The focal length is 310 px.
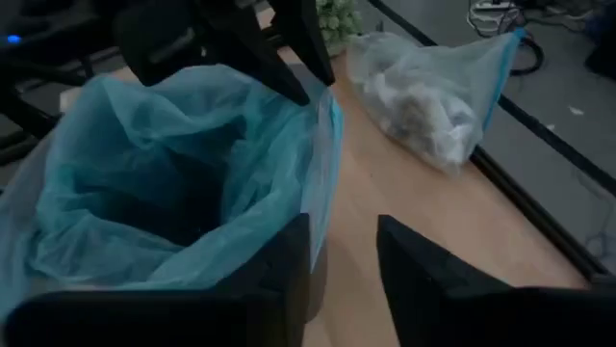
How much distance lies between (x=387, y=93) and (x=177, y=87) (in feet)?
1.30

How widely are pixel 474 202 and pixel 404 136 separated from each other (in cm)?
15.8

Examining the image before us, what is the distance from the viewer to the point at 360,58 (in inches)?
25.30

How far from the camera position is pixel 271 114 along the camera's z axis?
0.23 metres

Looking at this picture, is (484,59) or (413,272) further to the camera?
(484,59)

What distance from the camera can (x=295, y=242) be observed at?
0.265ft

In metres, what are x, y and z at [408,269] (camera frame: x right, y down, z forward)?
(0.023, 0.023, 0.074)

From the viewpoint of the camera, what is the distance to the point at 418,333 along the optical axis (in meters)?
0.07

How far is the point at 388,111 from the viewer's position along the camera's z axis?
55.5cm

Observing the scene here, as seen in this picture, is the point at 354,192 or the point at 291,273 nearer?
the point at 291,273

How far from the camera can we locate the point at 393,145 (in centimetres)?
59.5

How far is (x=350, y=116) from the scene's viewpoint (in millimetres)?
646

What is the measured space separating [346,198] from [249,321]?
1.686 feet

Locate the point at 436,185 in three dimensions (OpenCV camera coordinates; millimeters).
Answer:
(215, 20, 535)

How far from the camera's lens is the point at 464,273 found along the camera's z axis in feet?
0.21

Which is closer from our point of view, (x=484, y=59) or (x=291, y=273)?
(x=291, y=273)

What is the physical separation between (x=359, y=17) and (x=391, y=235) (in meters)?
0.64
